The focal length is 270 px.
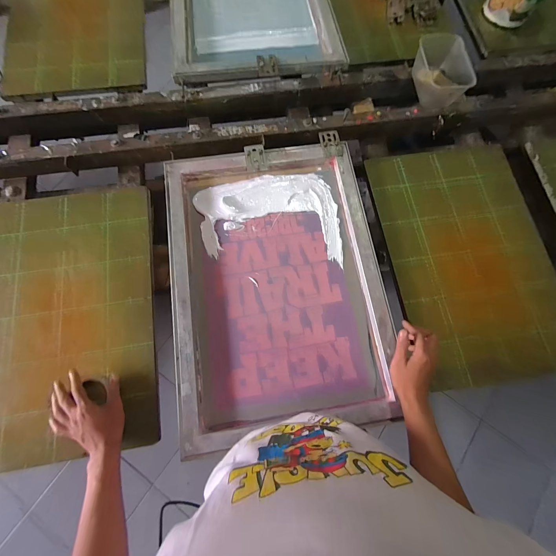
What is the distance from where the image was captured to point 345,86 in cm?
75.7

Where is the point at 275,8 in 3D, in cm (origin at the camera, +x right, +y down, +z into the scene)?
(-0.8, -87.6, 87.3)

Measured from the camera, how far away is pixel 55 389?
536 millimetres

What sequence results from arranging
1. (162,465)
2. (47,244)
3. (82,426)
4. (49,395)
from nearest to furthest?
(82,426), (49,395), (47,244), (162,465)

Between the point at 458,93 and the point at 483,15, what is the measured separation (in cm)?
49.1

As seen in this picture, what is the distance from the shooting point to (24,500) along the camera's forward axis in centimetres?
120.7

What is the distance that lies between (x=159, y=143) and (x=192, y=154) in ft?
0.266

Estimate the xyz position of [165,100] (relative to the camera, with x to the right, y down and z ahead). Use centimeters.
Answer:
(-30.1, -47.3, 71.7)

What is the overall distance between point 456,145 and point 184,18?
0.909 meters

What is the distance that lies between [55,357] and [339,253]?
67.0 centimetres

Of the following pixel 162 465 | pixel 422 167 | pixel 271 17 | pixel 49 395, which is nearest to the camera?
pixel 49 395

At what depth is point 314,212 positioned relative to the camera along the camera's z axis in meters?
0.683

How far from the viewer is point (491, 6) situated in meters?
0.864

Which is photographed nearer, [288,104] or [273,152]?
[273,152]

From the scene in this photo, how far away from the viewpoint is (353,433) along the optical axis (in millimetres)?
379

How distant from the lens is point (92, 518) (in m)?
0.406

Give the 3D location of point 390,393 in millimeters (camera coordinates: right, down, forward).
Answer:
(241, 247, 574)

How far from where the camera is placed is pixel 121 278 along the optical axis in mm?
625

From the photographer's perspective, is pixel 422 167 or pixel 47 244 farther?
pixel 422 167

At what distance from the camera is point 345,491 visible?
242 mm

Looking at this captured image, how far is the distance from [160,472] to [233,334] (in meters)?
1.165

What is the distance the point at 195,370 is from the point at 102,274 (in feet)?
1.029

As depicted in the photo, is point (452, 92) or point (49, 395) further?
point (452, 92)
